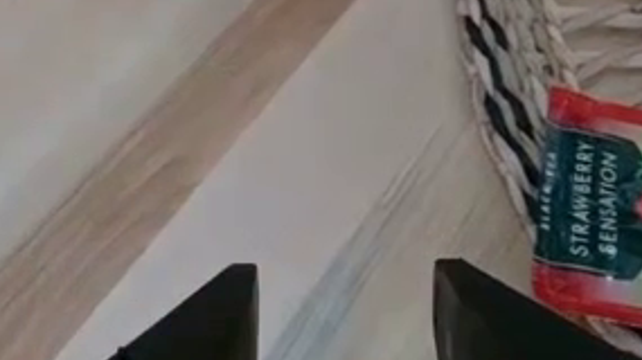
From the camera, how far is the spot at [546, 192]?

I'd say 19.3 cm.

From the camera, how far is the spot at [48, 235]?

I'd say 19.2 cm.

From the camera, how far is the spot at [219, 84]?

I'd say 21.3 cm.

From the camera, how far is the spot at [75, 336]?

I'd say 18.1 cm.

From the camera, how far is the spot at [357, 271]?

I'd say 19.1 cm.

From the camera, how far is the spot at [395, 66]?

I'd say 21.8 cm.

